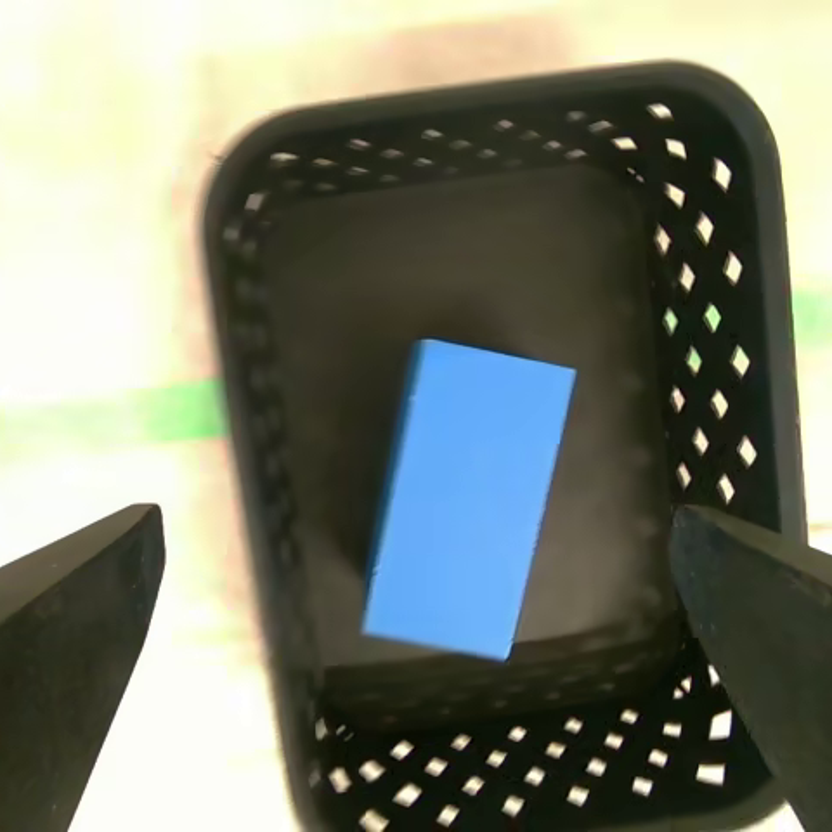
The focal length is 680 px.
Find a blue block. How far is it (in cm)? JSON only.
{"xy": [482, 420], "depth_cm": 17.6}
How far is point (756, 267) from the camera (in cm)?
16.5
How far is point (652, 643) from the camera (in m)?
0.229
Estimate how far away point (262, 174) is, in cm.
17.1
